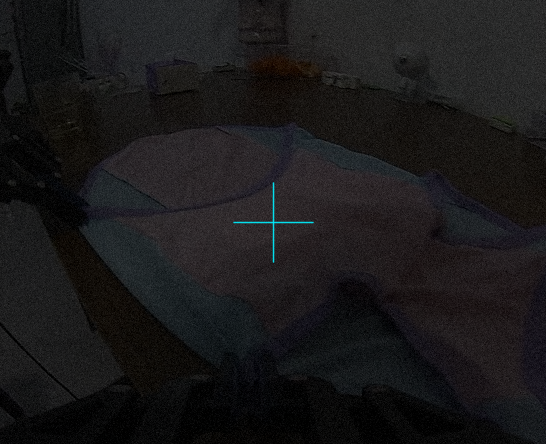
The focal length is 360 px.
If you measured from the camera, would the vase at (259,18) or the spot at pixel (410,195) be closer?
spot at pixel (410,195)
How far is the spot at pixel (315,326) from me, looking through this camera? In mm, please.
189
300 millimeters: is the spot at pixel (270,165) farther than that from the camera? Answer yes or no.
Yes.
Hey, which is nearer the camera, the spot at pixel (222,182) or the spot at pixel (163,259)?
spot at pixel (163,259)
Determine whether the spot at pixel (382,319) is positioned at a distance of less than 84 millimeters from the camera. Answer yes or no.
No.
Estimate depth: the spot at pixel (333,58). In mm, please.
954
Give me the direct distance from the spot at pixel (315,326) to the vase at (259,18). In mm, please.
1022
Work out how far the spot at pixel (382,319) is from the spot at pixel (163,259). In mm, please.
142
